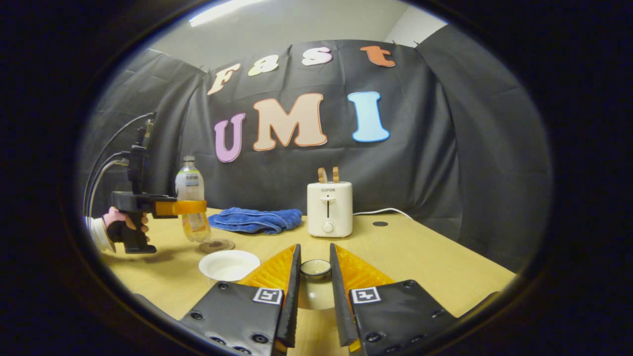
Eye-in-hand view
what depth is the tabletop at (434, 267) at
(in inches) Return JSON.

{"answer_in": 7.3}

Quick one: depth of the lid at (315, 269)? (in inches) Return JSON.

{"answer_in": 4.3}

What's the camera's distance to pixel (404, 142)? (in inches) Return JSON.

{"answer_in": 23.1}

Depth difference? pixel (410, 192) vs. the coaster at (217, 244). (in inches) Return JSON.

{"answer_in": 10.9}

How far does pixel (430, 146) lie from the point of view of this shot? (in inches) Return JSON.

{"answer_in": 21.0}

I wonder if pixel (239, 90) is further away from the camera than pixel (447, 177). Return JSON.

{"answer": true}

